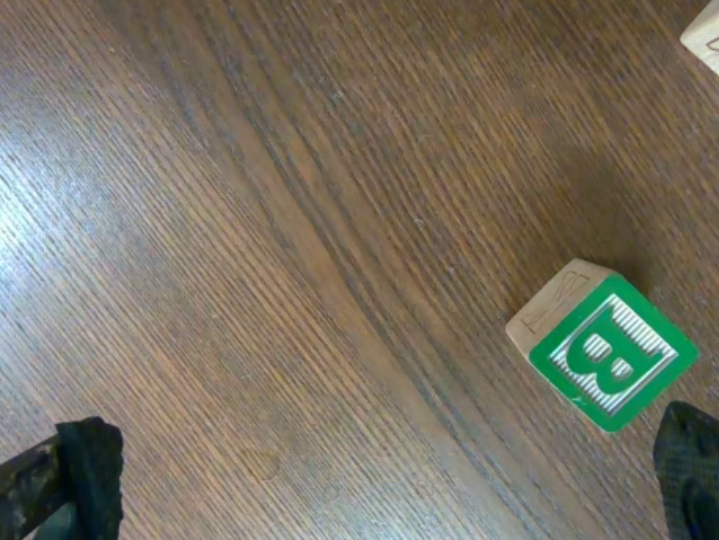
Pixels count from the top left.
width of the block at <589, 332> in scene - 4.0 cm
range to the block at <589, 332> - 12.6 cm
